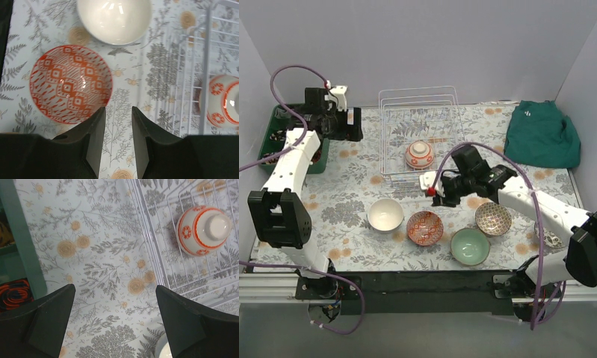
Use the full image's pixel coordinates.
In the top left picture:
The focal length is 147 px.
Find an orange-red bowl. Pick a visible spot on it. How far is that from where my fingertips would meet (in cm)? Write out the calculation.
Where the fingertips would meet: at (118, 110), depth ≈ 14.9 cm
Orange-red bowl: at (71, 84), depth ≈ 25.9 cm
Forward = object depth - fingertip depth = 25.9 - 14.9 = 11.0 cm
Right of the fingertips ≈ -8.4 cm
Down from the fingertips ≈ -3.2 cm
Distance = sqrt(forward^2 + right^2 + down^2) = sqrt(11.0^2 + (-8.4)^2 + (-3.2)^2) = 14.2 cm
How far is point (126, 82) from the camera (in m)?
0.292
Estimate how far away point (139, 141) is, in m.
0.093
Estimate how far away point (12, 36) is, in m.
0.247
